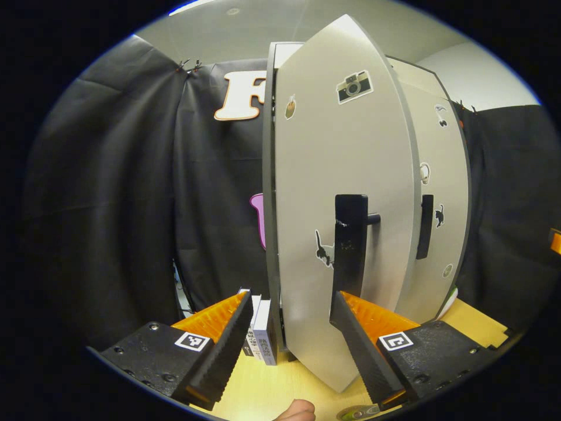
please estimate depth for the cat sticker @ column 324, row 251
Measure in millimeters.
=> approx. 211 mm
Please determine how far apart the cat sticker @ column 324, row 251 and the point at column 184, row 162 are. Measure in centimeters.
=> approx. 67.6 cm
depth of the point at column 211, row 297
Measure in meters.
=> approx. 0.722 m
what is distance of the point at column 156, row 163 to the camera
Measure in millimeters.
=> approx. 535 mm
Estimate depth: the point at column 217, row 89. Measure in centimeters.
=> approx. 62.5 cm
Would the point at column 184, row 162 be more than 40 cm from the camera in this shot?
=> yes
